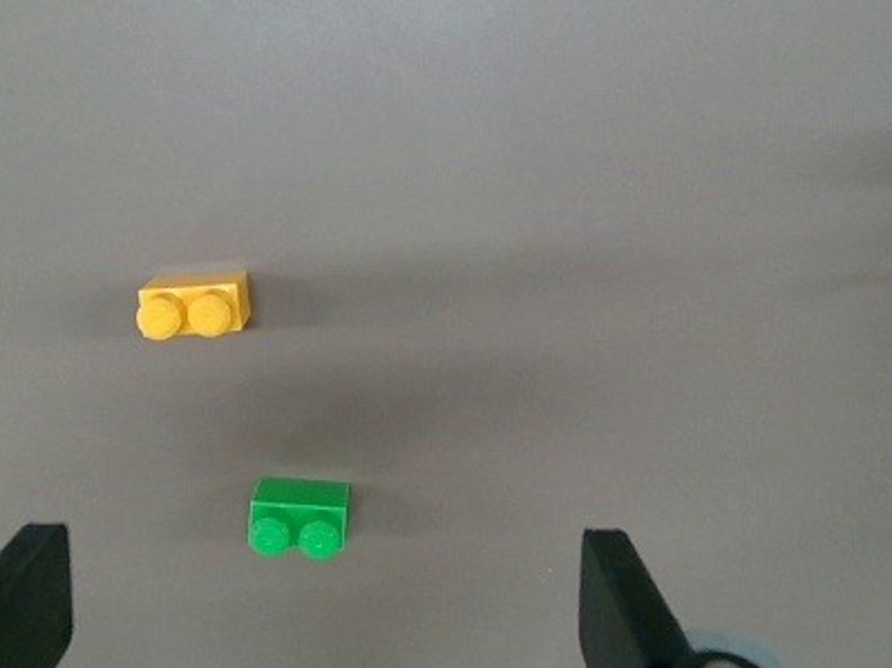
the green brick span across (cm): 4
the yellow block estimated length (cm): 7
